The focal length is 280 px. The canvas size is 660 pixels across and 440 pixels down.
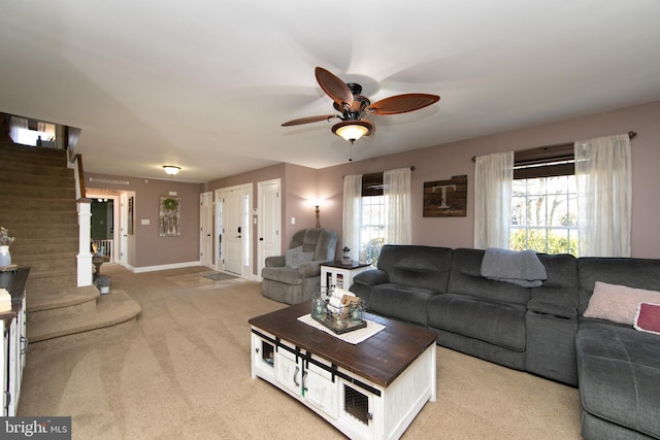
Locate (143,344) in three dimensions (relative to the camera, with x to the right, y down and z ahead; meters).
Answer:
(-1.90, 1.27, 2.80)

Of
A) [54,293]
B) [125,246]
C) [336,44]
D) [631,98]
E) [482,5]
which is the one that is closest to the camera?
[482,5]

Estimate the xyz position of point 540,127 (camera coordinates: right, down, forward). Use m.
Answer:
(2.39, -1.05, 3.12)

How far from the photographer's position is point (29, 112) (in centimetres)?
275

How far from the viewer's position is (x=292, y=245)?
509 centimetres

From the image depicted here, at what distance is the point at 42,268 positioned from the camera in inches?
139

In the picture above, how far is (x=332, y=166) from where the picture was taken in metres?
5.32

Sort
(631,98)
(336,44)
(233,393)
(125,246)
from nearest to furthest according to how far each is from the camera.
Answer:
(336,44) < (233,393) < (631,98) < (125,246)

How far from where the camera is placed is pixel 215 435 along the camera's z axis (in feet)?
5.41

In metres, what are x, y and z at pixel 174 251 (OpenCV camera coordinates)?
(-4.06, 0.84, 7.19)

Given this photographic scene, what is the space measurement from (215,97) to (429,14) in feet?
6.02

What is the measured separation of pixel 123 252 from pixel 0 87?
6.26m

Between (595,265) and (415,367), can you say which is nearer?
(415,367)

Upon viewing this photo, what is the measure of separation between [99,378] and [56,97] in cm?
244

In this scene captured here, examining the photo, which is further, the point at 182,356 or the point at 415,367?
the point at 182,356

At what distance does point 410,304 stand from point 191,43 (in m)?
2.90

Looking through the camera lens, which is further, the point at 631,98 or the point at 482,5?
the point at 631,98

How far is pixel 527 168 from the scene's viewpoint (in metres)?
3.22

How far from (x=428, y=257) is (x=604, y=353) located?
192cm

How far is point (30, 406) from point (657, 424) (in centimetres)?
370

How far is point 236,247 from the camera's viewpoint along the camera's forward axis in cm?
634

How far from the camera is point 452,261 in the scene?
11.0 feet

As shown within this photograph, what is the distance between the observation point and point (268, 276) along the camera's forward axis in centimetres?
448
